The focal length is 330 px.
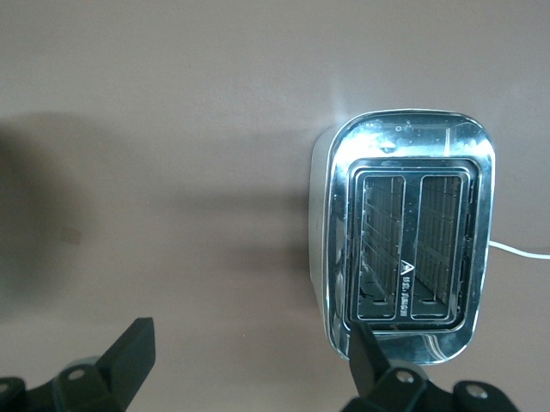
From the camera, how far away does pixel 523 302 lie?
1.680ft

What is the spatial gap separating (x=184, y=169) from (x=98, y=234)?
0.16m

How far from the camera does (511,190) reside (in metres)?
0.48

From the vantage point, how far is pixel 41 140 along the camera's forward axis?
46.8cm

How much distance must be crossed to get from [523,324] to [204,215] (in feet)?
1.72

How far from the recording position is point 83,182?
0.48 m

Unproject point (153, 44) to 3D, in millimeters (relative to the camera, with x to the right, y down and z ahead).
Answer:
(-169, -223, 449)

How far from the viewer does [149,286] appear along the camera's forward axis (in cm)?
50.5

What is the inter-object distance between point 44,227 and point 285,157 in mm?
371

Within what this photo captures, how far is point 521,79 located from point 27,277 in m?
0.77

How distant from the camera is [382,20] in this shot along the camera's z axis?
444 millimetres

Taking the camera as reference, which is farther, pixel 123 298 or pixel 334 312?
pixel 123 298

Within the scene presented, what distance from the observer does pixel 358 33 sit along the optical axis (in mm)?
447

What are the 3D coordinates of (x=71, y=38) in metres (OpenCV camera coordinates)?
(-0.280, -0.231, 0.448)

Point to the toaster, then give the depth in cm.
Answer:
(412, 249), 31.1 cm

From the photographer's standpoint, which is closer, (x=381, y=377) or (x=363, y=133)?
(x=381, y=377)

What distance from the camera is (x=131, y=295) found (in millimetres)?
508

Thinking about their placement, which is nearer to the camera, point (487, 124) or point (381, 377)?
point (381, 377)
